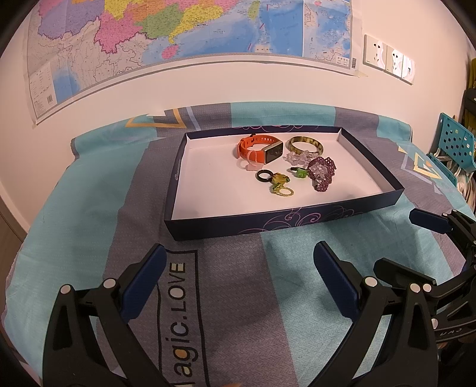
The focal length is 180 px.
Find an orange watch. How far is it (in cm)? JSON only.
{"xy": [263, 156], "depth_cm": 25.0}
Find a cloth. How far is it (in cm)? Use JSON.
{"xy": [263, 321], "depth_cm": 11.6}
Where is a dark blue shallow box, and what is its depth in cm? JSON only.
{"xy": [215, 186], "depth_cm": 22.9}
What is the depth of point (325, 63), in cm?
30.8
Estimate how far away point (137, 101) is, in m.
0.33
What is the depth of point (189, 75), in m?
0.31
